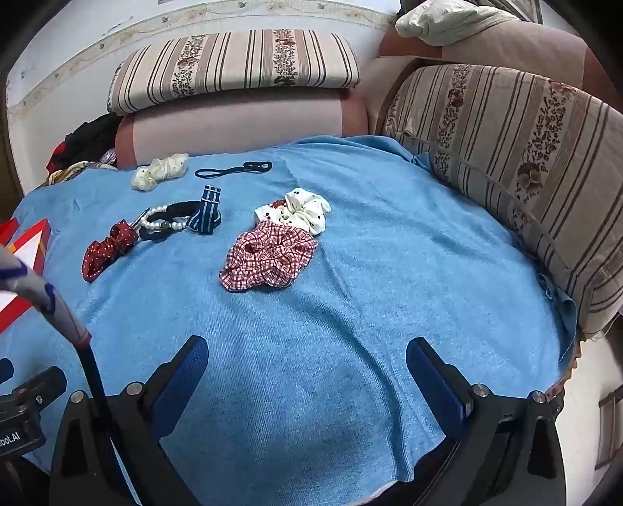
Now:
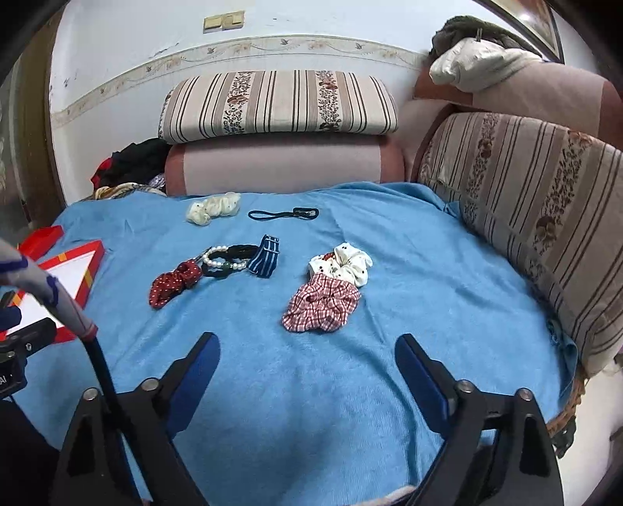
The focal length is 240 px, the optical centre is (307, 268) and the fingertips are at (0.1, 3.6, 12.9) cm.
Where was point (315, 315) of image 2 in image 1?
[257, 267]
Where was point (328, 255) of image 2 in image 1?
[278, 203]
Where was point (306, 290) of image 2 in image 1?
[245, 237]
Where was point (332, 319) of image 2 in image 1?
[279, 271]
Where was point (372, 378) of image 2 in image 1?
[335, 344]
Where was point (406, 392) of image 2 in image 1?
[382, 362]
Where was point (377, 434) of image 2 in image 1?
[349, 419]
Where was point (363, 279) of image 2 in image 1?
[319, 225]
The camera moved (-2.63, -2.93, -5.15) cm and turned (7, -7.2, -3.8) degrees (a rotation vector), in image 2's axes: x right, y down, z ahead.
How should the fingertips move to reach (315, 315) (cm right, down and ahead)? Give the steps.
Match in image 1: (257, 267)
Lens distortion: small
With the camera's turn undone = (257, 267) rotated by (-7, 7.2, 3.8) degrees = (287, 294)
Shift in x = 287 − 315 = -28 px
Pixels from centre = 287 − 307 = -20 px
Depth = (focal length × move right − pixels from centre × move ahead) / shift = (240 × (-2.63) − (-20) × (-5.15)) / (-28) = (-631.2 − 103) / (-28) = -734.2 / (-28) = 26.2 cm
Right of the camera ≈ 0.9 cm
Down from the camera ≈ 5.3 cm
From the fingertips = (right, down, depth) − fingertips = (0.9, 5.3, 26.2) − (0.1, 3.6, 12.9) = (0.8, 1.7, 13.3) cm
Between the fingers? no
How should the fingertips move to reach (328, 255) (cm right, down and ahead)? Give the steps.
Match in image 1: (278, 203)
Lens distortion: too large to triangulate
Depth by eye ≈ 36.7 cm
Right of the camera = (x − centre x) × depth / focal length = (328 − 307) × 36.7 / 240 = 3.2 cm
Down from the camera = (y − centre y) × depth / focal length = (255 − 268) × 36.7 / 240 = -2.0 cm
From the fingertips = (right, down, depth) − fingertips = (3.2, -2.0, 36.7) − (0.1, 3.6, 12.9) = (3.1, -5.6, 23.8) cm
Between the fingers? no
